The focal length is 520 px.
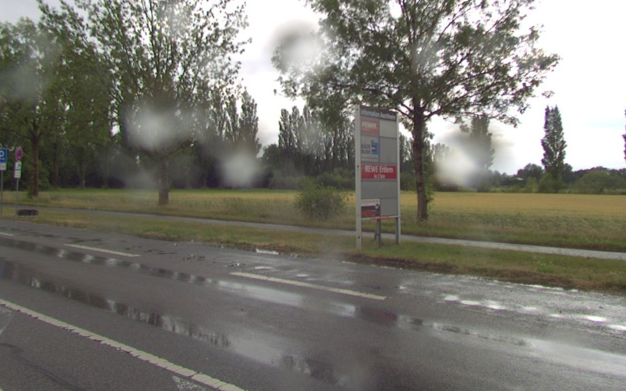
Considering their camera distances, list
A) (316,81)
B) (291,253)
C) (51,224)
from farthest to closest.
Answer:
(51,224), (316,81), (291,253)

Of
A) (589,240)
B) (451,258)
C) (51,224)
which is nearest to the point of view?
(451,258)

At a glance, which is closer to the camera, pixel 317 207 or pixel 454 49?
pixel 454 49

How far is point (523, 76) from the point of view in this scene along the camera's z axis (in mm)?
16567

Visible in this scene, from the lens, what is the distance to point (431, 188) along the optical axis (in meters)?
18.9

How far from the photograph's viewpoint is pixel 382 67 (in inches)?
705

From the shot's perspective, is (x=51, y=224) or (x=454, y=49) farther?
(x=51, y=224)

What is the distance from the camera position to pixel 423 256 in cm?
1099

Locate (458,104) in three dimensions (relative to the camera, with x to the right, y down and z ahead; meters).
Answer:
(5.02, -3.08, 18.04)

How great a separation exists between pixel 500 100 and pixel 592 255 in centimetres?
883

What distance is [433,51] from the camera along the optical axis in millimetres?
16069

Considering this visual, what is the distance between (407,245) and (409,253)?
2.14 meters

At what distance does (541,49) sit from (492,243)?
627cm

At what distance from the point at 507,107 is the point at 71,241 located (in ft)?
48.0

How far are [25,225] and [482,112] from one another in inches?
682

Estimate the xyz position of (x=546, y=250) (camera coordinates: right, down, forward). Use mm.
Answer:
(5572, 1275, 12812)

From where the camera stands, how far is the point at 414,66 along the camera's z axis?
1520 cm

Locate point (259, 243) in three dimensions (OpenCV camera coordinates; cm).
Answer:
(-141, 122, 1353)

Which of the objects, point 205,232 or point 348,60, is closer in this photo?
point 205,232

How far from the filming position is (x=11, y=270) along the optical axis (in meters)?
21.6

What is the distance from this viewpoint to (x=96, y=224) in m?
18.9

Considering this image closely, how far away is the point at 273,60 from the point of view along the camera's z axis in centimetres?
1883

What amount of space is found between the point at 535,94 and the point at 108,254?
13.7 m
